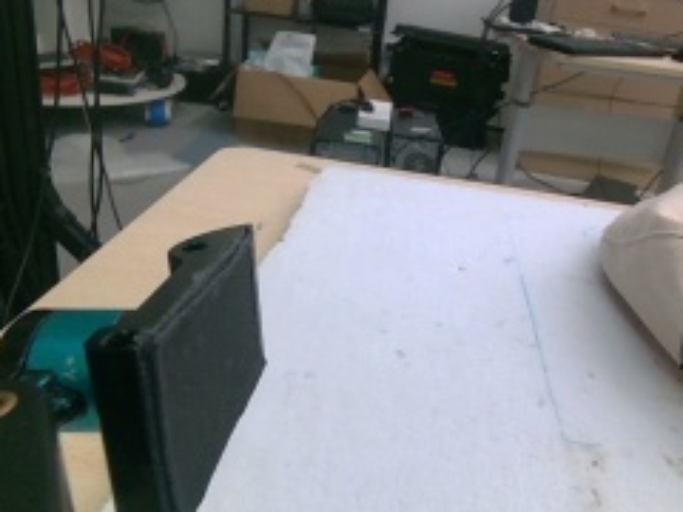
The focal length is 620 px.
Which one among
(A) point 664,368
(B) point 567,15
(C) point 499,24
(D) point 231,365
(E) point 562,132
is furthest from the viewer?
(B) point 567,15

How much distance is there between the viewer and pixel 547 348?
267 mm

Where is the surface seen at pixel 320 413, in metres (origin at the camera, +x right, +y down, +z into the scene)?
(-0.007, 0.055, 0.220)

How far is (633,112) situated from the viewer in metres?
2.448

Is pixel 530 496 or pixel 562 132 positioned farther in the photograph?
pixel 562 132

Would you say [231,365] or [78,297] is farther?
[78,297]

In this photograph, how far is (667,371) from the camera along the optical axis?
257 millimetres

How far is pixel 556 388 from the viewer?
24.1 centimetres

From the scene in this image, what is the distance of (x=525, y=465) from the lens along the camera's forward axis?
0.203 m

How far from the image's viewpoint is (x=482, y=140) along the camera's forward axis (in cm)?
284.5

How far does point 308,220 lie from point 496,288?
0.120 m

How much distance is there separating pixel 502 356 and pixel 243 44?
3039 millimetres

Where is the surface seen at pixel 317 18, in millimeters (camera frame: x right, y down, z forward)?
(-107, -1095, 2839)

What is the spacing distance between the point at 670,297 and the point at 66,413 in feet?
0.789

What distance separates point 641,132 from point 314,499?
2068mm

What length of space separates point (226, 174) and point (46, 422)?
1.394 feet

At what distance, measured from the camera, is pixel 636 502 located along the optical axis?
192 mm

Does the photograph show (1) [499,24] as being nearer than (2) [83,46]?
Yes

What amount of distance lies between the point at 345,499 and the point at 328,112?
1641mm

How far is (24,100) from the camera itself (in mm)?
1080

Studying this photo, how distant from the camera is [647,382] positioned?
0.818ft

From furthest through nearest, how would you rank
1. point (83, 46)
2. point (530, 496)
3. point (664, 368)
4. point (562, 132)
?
1. point (83, 46)
2. point (562, 132)
3. point (664, 368)
4. point (530, 496)

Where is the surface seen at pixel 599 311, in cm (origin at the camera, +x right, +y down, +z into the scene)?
(13.0, 2.8, 30.1)
